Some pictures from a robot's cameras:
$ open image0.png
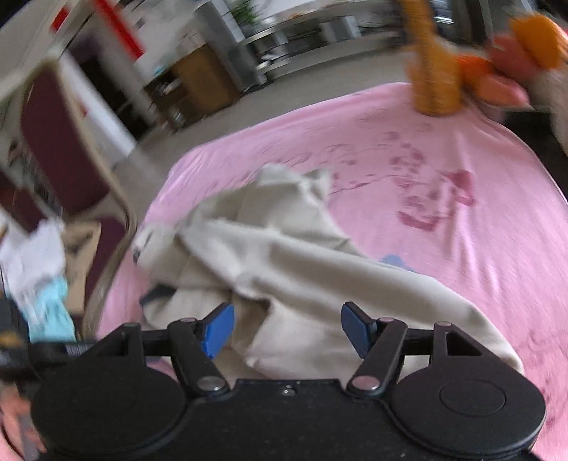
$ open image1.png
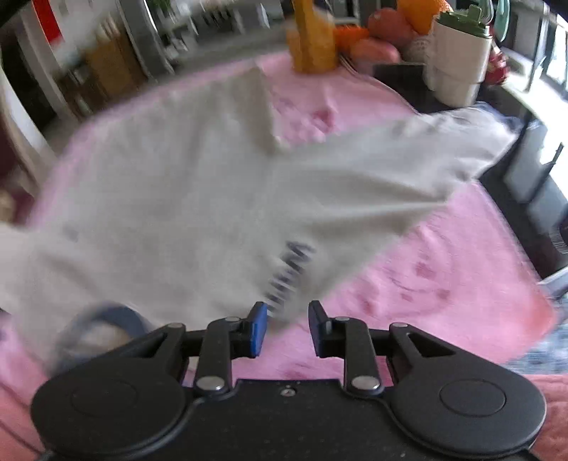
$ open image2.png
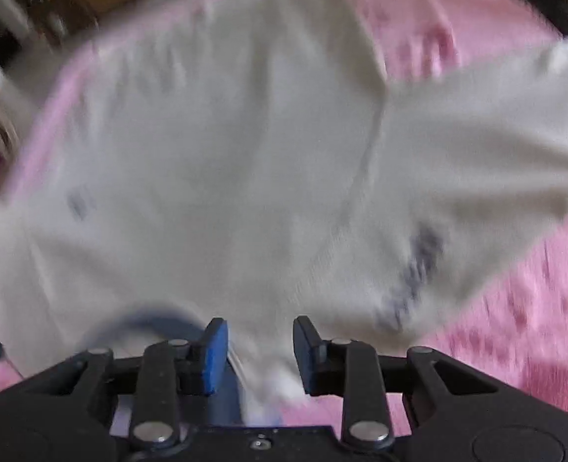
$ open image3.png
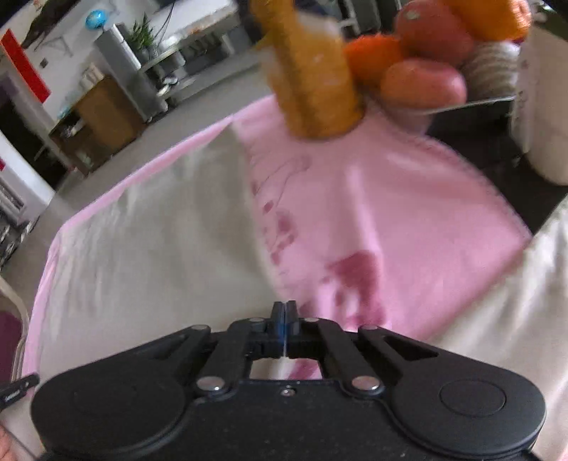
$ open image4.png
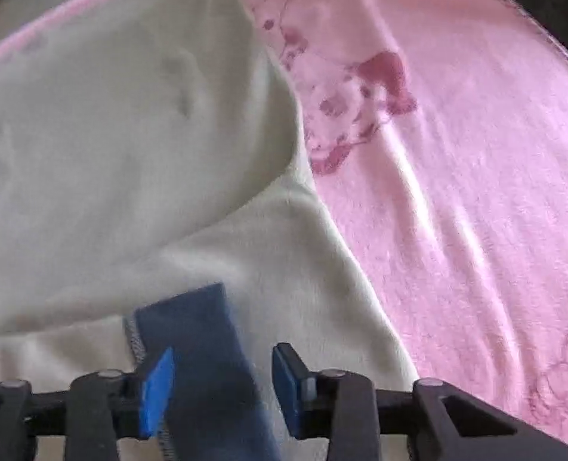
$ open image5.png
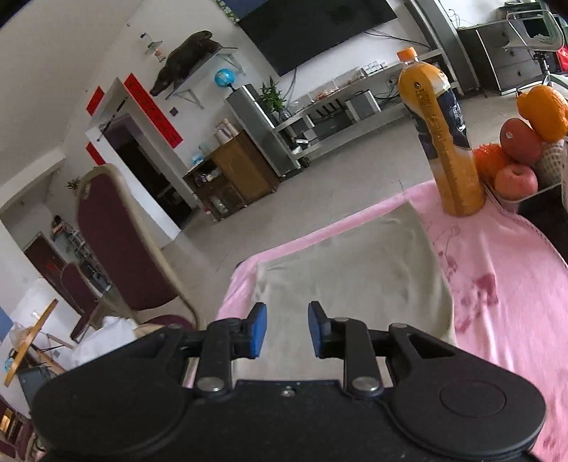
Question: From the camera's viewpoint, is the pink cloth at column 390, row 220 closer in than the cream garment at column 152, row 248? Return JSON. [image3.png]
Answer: {"value": true}

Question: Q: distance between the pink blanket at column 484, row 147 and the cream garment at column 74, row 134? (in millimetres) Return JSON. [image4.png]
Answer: {"value_mm": 267}

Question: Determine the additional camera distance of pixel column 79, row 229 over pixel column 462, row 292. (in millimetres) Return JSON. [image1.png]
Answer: {"value_mm": 98}

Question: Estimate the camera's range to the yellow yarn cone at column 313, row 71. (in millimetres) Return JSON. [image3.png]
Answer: {"value_mm": 194}

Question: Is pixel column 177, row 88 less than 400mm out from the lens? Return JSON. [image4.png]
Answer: {"value": true}

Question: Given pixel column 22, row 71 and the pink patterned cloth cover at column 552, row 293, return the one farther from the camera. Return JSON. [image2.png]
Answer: {"value": "pixel column 22, row 71"}

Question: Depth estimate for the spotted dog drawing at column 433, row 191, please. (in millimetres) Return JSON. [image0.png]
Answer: {"value_mm": 228}

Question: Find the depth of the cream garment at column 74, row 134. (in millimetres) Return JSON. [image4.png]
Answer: {"value_mm": 291}

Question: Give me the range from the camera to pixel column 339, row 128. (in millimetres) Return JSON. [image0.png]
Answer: {"value_mm": 360}

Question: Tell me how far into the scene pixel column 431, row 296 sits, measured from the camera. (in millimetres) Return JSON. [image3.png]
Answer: {"value_mm": 131}

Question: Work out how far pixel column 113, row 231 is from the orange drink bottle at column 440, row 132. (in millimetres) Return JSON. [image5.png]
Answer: {"value_mm": 778}

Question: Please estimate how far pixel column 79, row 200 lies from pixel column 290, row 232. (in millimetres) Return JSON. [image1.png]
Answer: {"value_mm": 330}

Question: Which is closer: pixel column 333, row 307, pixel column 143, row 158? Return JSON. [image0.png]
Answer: {"value": "pixel column 333, row 307"}

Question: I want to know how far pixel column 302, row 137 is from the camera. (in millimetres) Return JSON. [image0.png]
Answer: {"value_mm": 389}

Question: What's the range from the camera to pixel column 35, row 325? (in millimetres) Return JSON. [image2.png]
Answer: {"value_mm": 280}

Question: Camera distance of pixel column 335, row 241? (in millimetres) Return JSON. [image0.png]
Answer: {"value_mm": 234}

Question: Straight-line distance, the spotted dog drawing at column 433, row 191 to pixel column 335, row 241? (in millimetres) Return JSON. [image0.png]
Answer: {"value_mm": 111}

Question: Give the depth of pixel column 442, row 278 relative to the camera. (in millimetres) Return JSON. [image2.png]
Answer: {"value_mm": 190}

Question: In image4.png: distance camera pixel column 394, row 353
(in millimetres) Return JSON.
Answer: {"value_mm": 166}

